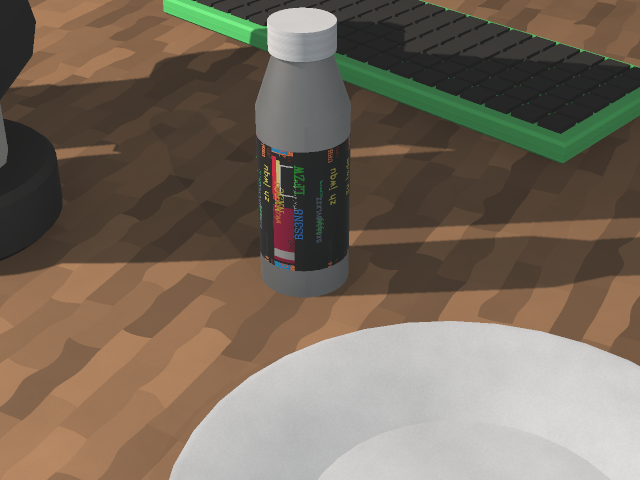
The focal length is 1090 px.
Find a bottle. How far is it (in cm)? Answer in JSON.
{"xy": [303, 156], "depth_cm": 48.0}
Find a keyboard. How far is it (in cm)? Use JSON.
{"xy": [457, 68], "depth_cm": 70.8}
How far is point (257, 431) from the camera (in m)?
0.420
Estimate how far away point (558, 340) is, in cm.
46.0
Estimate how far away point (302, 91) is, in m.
0.469
